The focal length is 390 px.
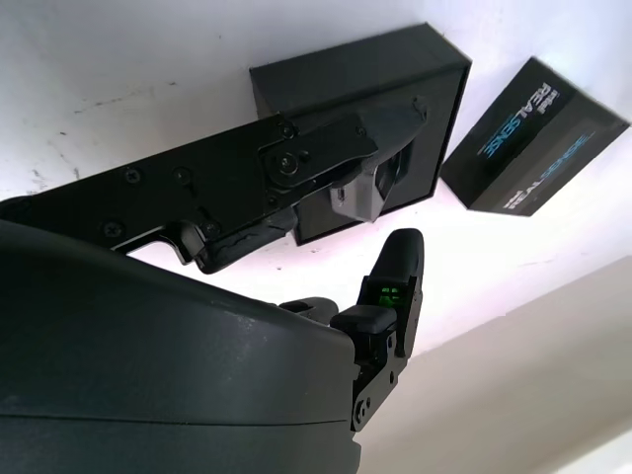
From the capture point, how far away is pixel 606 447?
2.355 ft

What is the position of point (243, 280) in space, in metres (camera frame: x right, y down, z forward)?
(-0.059, 0.031, 0.280)

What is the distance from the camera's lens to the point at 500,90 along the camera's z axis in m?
0.239

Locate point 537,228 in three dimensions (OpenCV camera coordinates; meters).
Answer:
(0.253, -0.011, 0.458)

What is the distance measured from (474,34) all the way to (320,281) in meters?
0.207

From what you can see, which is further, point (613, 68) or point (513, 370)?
point (513, 370)

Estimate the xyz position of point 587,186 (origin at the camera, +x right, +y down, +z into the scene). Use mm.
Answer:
(288, -57, 422)

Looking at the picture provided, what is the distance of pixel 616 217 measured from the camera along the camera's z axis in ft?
1.834

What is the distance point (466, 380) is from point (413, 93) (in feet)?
3.362

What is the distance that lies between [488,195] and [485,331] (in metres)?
0.925

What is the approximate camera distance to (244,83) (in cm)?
16.8

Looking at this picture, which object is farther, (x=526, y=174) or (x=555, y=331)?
(x=555, y=331)

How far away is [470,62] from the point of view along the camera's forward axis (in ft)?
0.527

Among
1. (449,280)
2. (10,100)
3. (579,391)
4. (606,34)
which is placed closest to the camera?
(10,100)

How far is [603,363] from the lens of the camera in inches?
39.14

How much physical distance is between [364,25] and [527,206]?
0.201 m

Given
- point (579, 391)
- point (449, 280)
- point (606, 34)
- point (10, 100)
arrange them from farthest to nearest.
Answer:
1. point (579, 391)
2. point (449, 280)
3. point (606, 34)
4. point (10, 100)

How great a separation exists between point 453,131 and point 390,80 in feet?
0.379

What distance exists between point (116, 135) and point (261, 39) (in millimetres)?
73

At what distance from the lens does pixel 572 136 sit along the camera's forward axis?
0.241 meters

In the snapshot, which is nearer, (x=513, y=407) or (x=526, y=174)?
(x=526, y=174)

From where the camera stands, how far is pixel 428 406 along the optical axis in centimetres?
100.5

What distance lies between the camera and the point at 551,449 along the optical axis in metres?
0.912
